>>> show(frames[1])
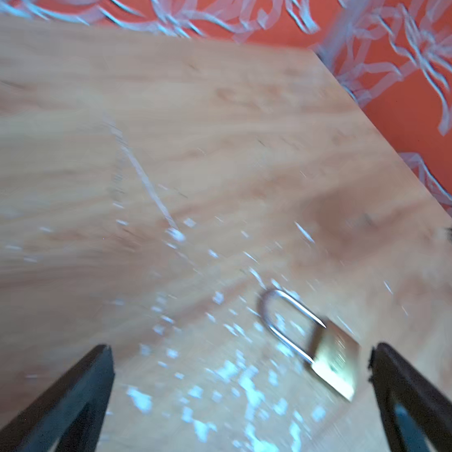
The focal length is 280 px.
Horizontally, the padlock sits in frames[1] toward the right.
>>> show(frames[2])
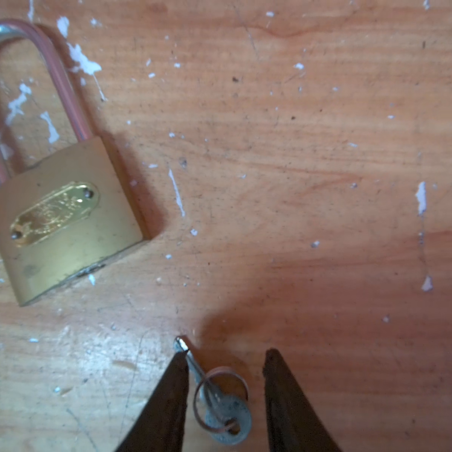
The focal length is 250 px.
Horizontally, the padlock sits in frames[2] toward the left.
